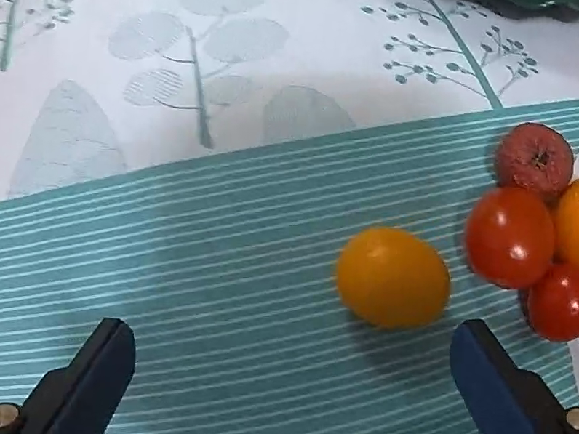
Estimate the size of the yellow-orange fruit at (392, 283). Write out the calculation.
True size ≈ 3.1 cm
Edge pixels: (392, 227), (392, 330)
Size in pixels = 330 - 227 = 103 px
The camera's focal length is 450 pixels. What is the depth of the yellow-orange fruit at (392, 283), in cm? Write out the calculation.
Depth = focal length * true size / size in pixels = 450 * 3.1 / 103 = 13.5 cm
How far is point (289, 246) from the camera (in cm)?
15.5
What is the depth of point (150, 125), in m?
0.172
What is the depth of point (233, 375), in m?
0.137
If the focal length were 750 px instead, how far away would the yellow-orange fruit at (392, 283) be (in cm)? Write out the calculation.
Depth = focal length * true size / size in pixels = 750 * 3.1 / 103 = 22.6 cm
